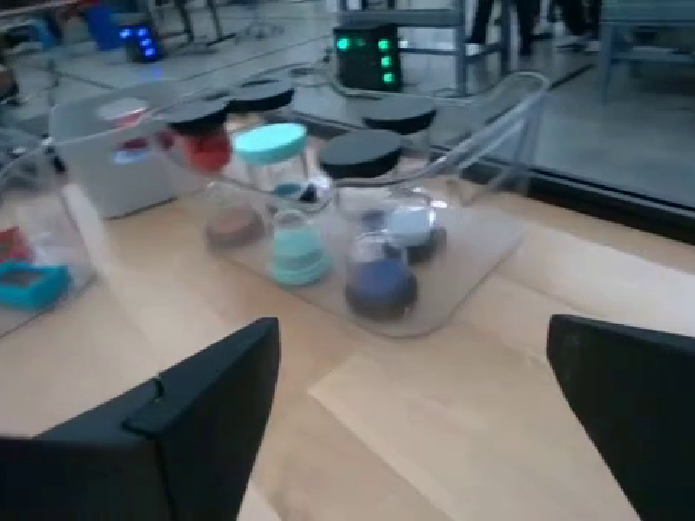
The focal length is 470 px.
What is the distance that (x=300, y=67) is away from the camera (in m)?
4.483

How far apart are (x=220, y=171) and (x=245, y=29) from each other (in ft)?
17.769

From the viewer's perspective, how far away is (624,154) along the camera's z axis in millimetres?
2194

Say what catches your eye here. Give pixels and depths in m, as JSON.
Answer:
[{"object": "cylinder bin", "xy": [375, 261], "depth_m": 0.276}]

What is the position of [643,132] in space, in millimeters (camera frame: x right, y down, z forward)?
(1544, -669, 2345)

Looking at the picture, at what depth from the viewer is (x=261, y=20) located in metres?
5.139

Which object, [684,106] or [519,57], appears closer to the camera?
[684,106]

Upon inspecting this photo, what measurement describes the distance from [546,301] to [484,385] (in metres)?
0.075

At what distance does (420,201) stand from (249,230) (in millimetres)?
149

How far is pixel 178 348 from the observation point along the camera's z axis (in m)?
0.299

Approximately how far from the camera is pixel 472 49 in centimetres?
342.0

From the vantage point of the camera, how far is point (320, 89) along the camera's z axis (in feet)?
13.145

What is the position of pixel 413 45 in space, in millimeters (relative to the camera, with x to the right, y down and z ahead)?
(513, -1664, 3602)

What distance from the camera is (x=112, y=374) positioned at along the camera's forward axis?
290mm

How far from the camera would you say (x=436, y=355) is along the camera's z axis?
0.840 ft

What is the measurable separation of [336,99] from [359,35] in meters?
0.493

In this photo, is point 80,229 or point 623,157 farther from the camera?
point 623,157

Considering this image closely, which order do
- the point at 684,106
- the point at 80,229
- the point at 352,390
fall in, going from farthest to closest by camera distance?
the point at 684,106 > the point at 80,229 > the point at 352,390
